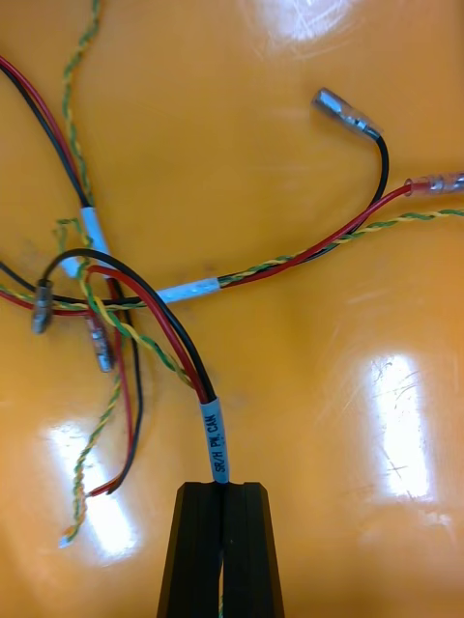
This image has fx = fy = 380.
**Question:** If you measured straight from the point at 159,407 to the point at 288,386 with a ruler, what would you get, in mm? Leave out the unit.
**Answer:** 48

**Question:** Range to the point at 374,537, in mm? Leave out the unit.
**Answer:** 146

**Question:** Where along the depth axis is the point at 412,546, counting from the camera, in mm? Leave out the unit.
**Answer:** 145

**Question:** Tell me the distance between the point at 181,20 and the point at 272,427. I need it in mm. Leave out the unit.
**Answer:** 133

